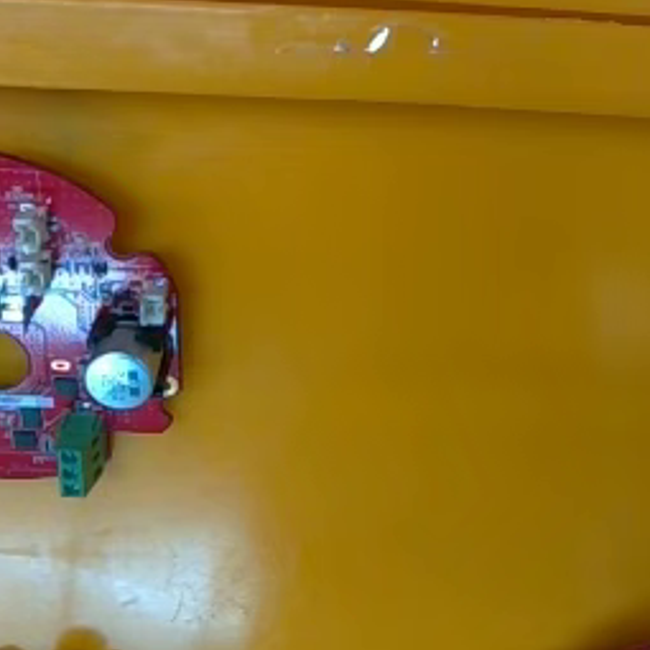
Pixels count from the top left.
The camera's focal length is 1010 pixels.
the green connector block at (80, 444) len: 2.0 centimetres
